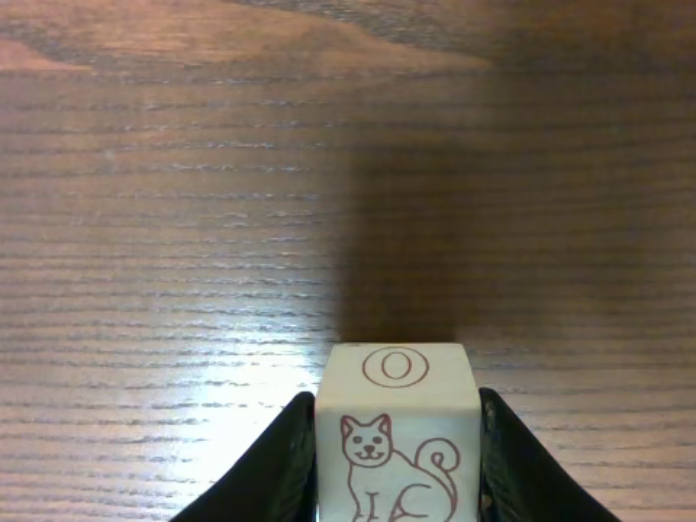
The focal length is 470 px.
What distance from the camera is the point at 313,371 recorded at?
12.5cm

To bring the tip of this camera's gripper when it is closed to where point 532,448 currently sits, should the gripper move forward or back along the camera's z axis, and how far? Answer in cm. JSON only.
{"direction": "back", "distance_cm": 2.8}

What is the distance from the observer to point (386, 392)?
83mm

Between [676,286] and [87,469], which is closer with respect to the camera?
[676,286]

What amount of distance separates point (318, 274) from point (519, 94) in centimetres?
6.8

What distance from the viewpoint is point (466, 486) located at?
0.08m

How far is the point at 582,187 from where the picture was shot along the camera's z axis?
0.375 ft

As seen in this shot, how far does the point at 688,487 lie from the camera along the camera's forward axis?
4.61 inches

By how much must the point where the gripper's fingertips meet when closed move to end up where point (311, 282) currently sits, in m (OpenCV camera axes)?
(-0.017, -0.029, 0.029)

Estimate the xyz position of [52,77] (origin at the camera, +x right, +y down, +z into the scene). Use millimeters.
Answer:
(-75, -47, 127)

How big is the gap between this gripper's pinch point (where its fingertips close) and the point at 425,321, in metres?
0.04

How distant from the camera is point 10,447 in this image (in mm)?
136

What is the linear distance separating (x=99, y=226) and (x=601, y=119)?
0.13 m

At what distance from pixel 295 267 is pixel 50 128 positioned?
7.3 centimetres

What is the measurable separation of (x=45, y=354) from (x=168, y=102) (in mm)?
75

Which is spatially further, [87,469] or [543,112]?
[87,469]

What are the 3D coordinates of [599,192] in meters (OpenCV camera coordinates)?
(0.064, -0.017, 0.114)

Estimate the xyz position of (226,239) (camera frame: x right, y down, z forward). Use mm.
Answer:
(-31, -5, 125)

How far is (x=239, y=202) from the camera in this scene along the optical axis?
124mm

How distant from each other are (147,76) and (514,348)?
0.12 metres

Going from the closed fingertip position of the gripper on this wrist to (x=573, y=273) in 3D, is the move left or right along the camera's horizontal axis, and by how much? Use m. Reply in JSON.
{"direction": "right", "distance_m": 0.050}

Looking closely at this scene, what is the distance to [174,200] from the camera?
4.94 inches

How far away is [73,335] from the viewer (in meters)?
0.13

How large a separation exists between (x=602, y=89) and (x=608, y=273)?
46 mm
